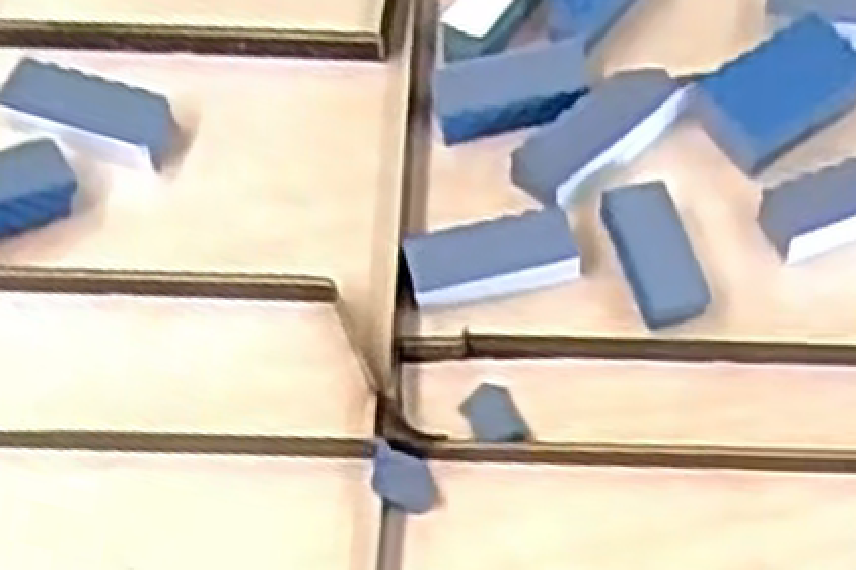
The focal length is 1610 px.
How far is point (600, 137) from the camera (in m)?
0.29
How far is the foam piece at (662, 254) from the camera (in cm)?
28.5
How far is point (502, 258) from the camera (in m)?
0.28
